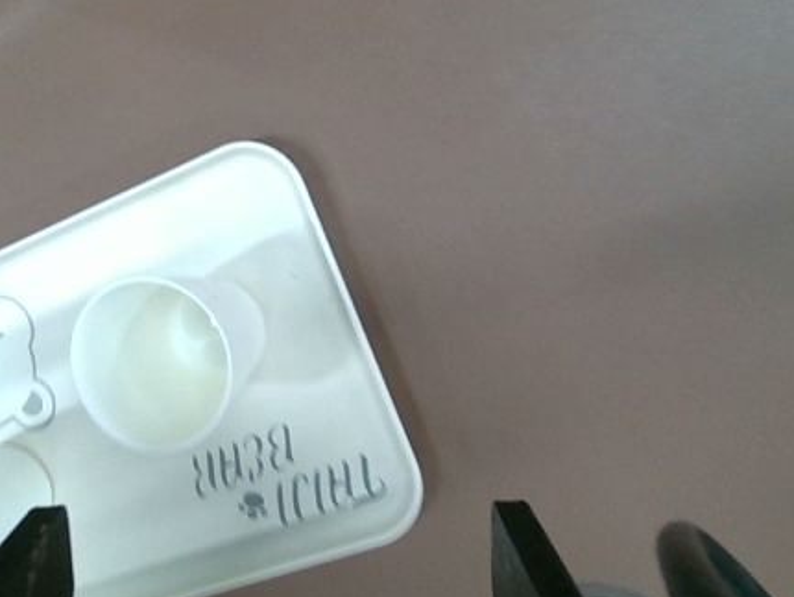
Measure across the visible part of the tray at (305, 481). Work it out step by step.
Real span: about 22.4 cm
Edges: (55, 226), (204, 595)
Apparent span = sqrt((204 - 55)^2 + (595 - 226)^2) = 398 px
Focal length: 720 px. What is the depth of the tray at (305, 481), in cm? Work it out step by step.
Distance from the camera = focal length * real span / apparent span = 720 * 22.4 / 398 = 40.5 cm
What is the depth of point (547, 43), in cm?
34.1
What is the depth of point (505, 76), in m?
0.347
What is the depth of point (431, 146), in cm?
35.7
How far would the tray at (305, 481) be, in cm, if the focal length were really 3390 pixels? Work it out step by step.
Distance from the camera = focal length * real span / apparent span = 3390 * 22.4 / 398 = 190.8 cm
